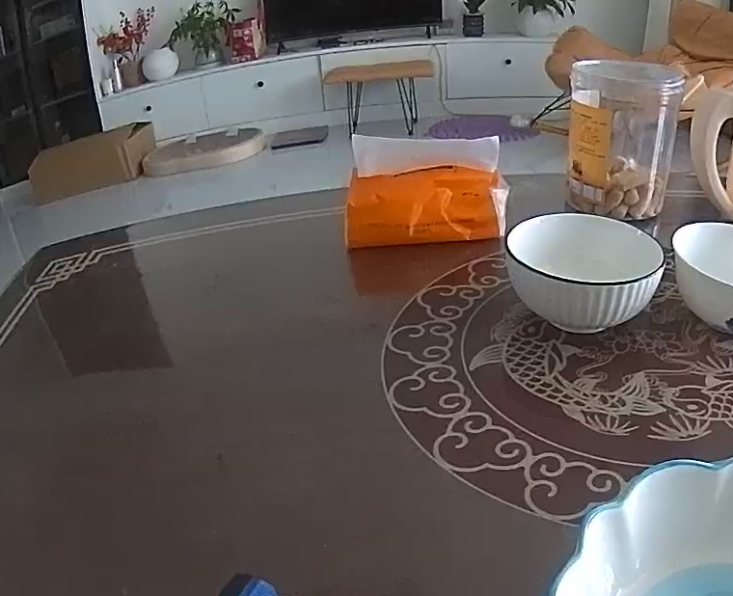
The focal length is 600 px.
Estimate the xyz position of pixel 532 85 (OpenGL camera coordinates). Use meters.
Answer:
(0.758, 1.077, -2.734)

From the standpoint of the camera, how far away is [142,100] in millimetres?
2782

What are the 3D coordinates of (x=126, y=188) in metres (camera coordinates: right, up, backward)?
(-1.148, 0.549, -2.636)

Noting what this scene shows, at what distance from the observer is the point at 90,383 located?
438 mm

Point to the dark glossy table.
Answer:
(209, 427)

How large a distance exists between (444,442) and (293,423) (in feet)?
0.318

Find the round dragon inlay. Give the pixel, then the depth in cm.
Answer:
(624, 379), 35.8 cm

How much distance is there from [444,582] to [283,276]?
0.337 meters

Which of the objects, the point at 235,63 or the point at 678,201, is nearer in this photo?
the point at 678,201

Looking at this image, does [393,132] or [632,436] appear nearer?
[632,436]

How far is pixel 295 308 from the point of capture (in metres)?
0.484

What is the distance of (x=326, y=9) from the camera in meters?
2.699

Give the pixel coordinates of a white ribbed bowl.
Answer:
(583, 273)

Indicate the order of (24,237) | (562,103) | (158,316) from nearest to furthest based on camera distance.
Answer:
(158,316)
(562,103)
(24,237)

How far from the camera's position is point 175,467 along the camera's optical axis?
34.7 cm

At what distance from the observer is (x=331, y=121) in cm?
283.5

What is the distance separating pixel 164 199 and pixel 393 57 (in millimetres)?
1213

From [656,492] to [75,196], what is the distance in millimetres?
3040

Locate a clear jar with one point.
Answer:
(624, 138)

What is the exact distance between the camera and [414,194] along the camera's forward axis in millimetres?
535

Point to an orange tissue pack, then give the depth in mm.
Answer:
[423, 212], 536 mm

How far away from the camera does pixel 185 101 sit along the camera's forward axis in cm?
279.0
